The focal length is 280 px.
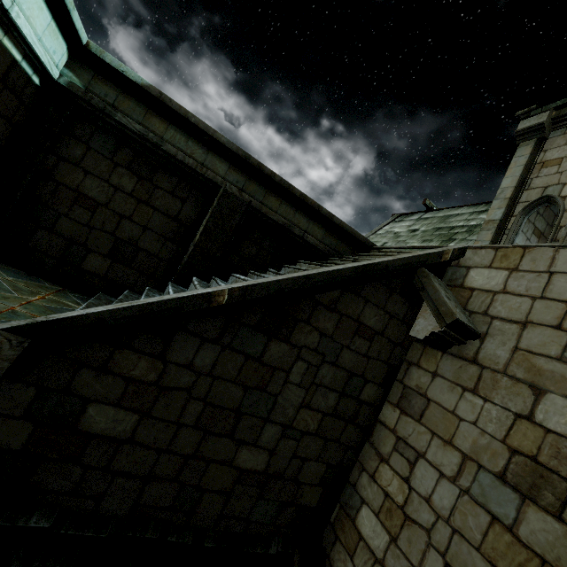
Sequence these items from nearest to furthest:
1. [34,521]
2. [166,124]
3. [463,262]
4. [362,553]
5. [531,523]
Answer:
[531,523] → [34,521] → [362,553] → [463,262] → [166,124]

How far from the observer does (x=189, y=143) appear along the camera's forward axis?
17.3ft

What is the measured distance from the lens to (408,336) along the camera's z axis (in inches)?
184

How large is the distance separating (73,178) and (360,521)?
7.10 metres

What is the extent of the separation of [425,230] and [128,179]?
38.5 feet

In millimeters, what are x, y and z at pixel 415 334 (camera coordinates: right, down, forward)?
(1918, 743, 4133)

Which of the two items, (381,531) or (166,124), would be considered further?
(166,124)

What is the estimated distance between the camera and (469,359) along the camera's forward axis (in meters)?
3.88

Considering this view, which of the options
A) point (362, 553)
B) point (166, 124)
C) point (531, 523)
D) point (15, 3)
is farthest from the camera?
point (166, 124)

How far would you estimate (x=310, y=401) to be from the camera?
4.12m

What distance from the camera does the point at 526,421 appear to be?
10.2 feet

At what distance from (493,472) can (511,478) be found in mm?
171

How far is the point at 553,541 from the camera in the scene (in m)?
2.56

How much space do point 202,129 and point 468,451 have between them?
6349mm

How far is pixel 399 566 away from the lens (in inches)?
136

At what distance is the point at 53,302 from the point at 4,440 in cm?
191

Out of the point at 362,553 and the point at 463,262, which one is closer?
the point at 362,553

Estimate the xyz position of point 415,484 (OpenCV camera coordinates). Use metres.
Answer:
(1.73, 2.64, 3.73)

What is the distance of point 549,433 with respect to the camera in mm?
2895

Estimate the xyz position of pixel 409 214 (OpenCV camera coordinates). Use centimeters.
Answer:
(704, -383, 1580)

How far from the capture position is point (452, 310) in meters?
3.78

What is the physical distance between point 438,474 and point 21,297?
5.87 metres

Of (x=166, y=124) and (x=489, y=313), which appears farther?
(x=166, y=124)
